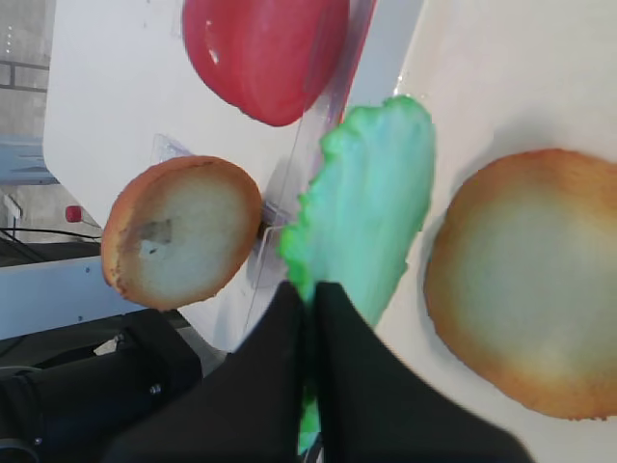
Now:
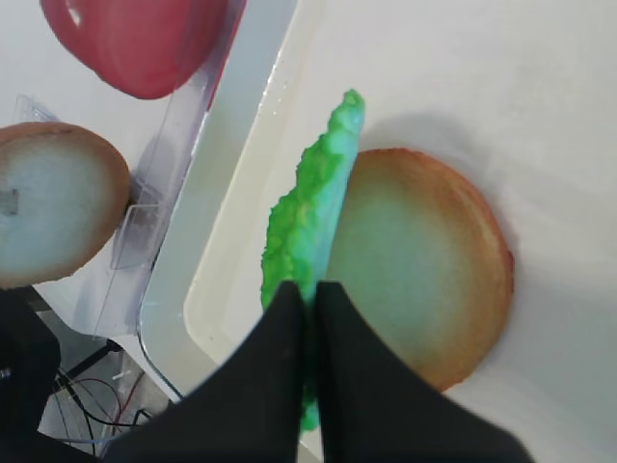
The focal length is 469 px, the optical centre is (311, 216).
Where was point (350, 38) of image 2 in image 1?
[481, 40]
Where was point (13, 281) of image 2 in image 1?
[169, 303]
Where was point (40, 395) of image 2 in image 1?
hidden
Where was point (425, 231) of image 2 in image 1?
[593, 235]
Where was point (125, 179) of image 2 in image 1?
[257, 203]
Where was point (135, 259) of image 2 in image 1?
[271, 279]
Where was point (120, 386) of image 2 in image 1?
hidden
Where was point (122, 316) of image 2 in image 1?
hidden
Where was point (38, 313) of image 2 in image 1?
[179, 332]
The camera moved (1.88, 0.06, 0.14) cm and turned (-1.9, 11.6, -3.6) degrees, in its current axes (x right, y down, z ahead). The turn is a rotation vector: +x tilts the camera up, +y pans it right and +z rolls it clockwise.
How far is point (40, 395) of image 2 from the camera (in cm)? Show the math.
Same point in image 1: hidden, so can't triangulate
Depth ≈ 37.8 cm
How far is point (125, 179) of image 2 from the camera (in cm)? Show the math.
Same point in image 1: (257, 203)
Lens distortion: small
Without the rotation = (257, 203) rotated by (1.9, -11.6, 3.6) degrees = (158, 180)
Shift in x = 158 - 125 = 33 px
Pixels from centre = 158 - 311 = -153 px
Depth = (focal length * move right - pixels from centre * move ahead) / shift = (469 * 1.88 - (-153) * 0.14) / 33 = (881.72 - (-21.42)) / 33 = 903.14 / 33 = 27.4 cm
